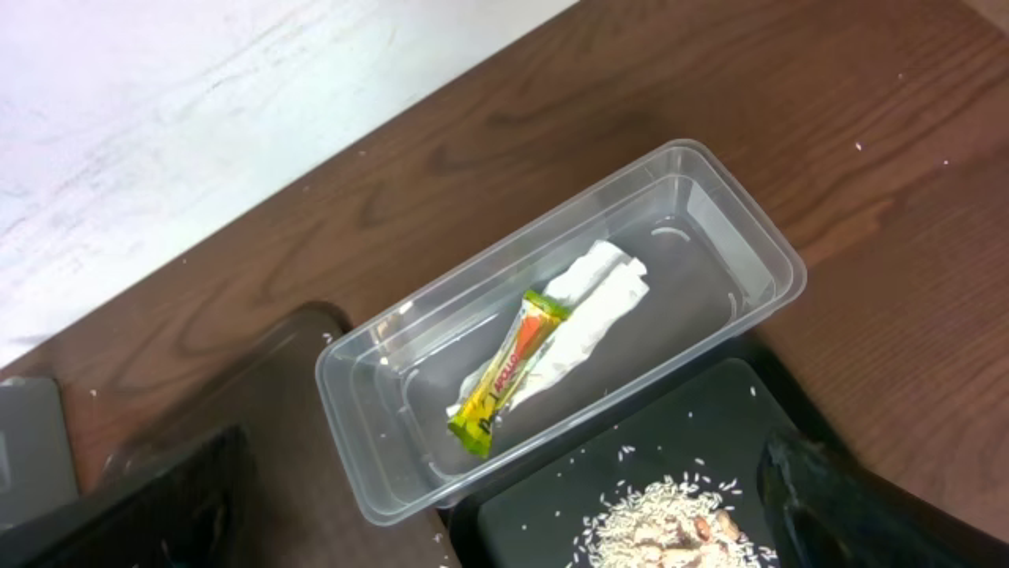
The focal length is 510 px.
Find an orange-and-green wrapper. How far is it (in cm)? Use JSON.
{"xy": [541, 316], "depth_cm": 42.3}
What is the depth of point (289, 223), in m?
0.552
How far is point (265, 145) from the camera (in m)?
0.510
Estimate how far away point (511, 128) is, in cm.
51.3
